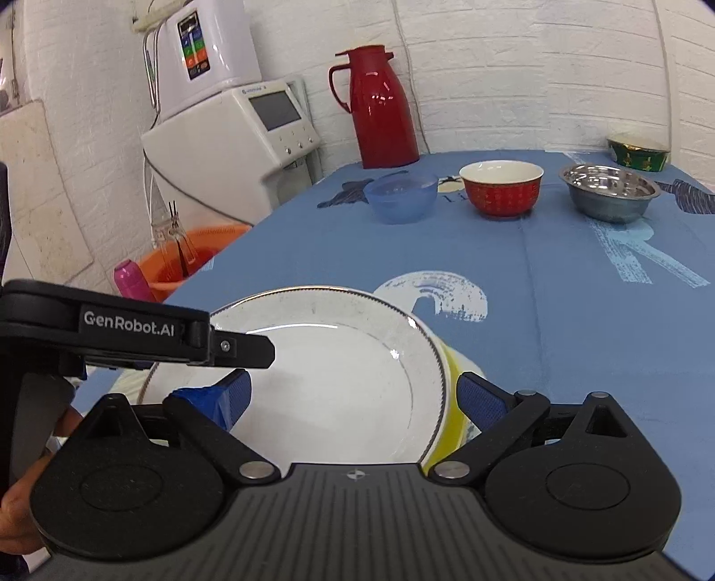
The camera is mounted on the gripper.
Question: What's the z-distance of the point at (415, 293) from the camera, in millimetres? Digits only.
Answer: 290

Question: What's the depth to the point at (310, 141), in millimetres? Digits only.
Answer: 801

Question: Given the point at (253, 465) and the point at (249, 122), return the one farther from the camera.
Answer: point at (249, 122)

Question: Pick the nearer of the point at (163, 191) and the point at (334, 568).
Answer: point at (334, 568)

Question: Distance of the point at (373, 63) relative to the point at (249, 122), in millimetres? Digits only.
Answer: 306

